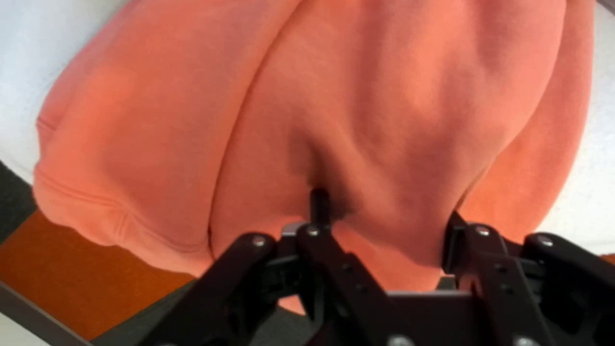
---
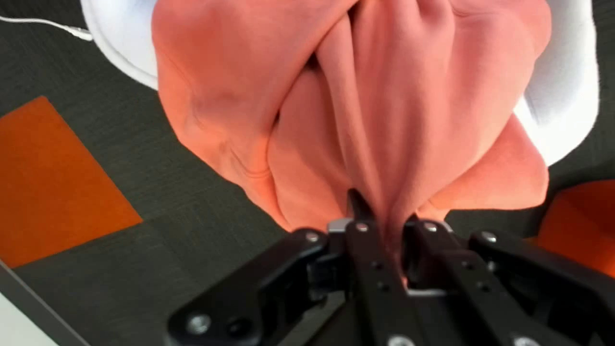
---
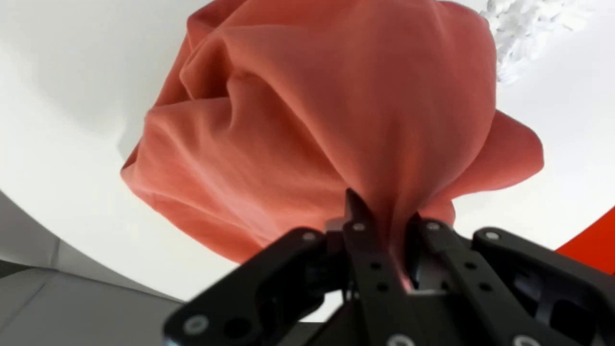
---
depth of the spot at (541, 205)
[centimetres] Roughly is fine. 46 cm
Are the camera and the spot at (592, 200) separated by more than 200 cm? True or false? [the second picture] false
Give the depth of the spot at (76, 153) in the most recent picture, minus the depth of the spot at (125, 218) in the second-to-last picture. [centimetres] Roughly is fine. -111 cm
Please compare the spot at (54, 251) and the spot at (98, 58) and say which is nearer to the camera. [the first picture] the spot at (98, 58)
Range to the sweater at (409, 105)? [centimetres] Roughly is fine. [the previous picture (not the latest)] 17 cm
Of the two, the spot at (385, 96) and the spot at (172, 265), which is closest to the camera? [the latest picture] the spot at (385, 96)
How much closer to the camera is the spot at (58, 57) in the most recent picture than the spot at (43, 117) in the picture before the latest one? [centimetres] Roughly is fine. 95 cm
